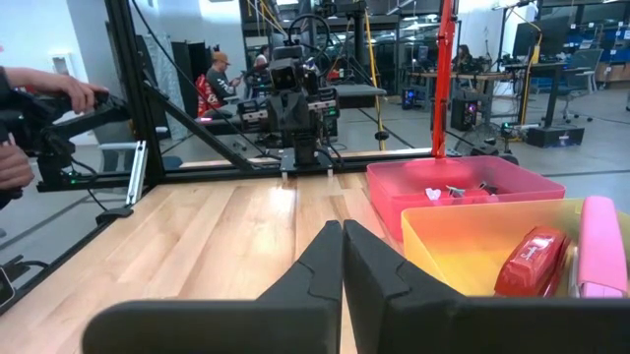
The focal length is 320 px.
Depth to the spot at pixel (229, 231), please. 519 millimetres.
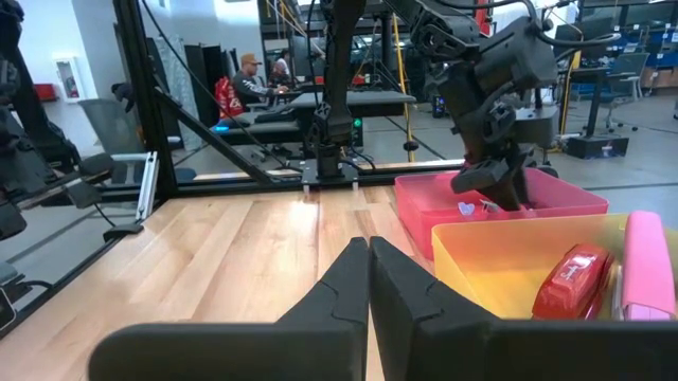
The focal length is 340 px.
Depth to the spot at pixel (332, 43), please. 633 millimetres.
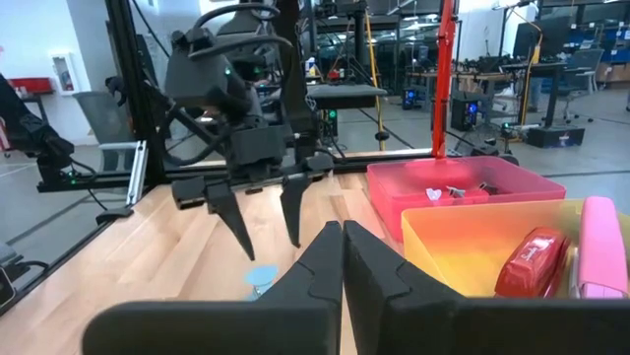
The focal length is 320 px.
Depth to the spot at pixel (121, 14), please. 639 millimetres.
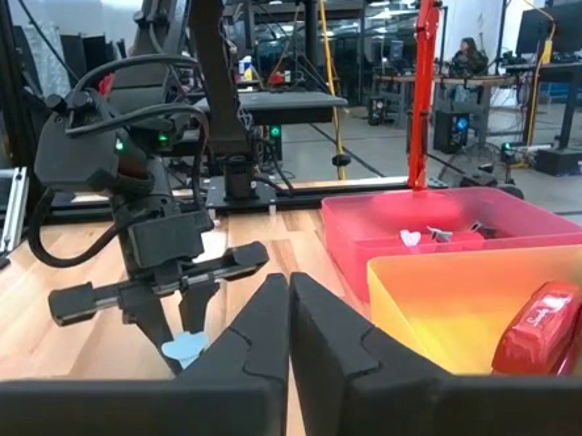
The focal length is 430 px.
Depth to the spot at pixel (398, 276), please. 428 millimetres.
